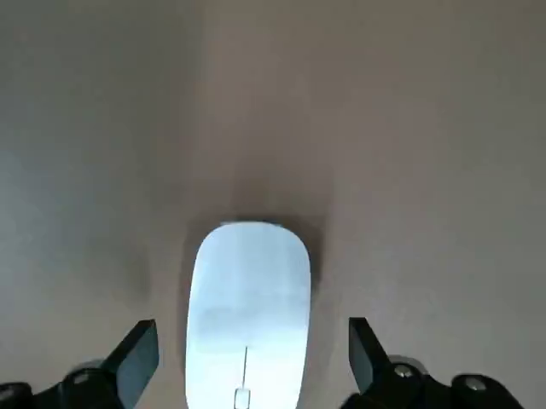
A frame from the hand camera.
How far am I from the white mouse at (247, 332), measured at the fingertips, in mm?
7 millimetres

